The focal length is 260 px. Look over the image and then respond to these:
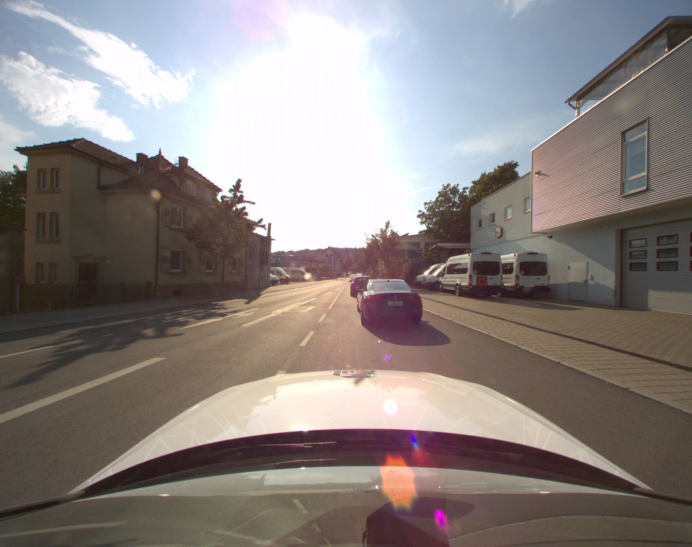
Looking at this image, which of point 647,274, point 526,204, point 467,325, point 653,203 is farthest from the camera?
point 526,204

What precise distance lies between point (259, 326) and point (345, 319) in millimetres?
2752

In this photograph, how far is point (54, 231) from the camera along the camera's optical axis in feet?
47.8

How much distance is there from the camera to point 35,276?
14582 mm

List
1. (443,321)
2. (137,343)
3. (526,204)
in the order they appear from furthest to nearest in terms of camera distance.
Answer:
(526,204) > (443,321) > (137,343)

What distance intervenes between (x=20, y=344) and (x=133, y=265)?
10816 mm

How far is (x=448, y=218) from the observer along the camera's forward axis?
98.3ft

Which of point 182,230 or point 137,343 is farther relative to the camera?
point 182,230

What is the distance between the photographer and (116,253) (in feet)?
51.6

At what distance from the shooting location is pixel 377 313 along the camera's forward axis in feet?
22.8

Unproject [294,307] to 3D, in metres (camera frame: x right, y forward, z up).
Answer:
(-2.84, 12.95, -1.72)

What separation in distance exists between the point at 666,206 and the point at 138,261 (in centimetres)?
2547

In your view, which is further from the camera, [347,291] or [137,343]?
[347,291]

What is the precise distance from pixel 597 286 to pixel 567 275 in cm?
189

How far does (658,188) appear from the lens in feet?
30.5

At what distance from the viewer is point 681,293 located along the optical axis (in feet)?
31.6

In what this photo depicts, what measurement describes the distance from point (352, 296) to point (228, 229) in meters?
10.4

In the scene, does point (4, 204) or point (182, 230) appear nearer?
point (182, 230)

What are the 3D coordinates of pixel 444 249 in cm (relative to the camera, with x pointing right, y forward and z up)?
(1110, 3085, 269)

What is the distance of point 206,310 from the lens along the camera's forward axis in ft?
39.0

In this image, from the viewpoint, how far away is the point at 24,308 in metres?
10.0

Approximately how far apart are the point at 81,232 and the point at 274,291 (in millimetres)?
13192

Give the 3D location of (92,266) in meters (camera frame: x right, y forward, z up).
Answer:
(-15.37, 15.40, 0.29)
